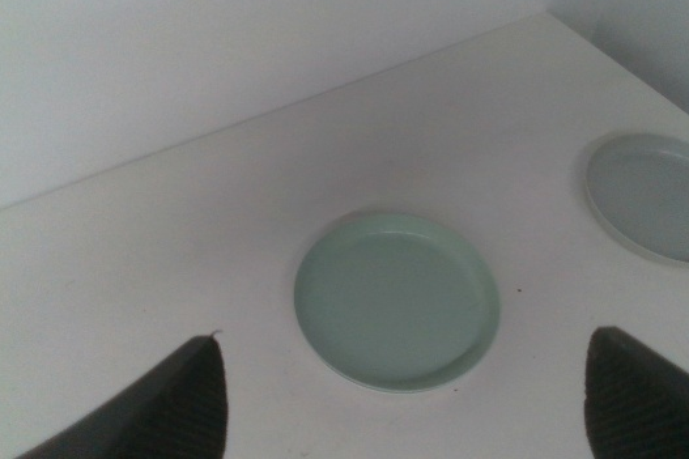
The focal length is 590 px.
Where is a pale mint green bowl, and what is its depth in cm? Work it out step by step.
Position in the image: (396, 302)
Opposite edges: (296, 303), (498, 303)
Apparent size = 498 - 296 = 202 px
Physical size ~ 18.1 cm
Distance from the camera = focal length * physical size / apparent size = 590 * 18.1 / 202 = 52.9 cm
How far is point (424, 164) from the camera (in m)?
0.66
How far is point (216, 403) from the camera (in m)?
0.11
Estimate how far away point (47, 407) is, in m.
0.47
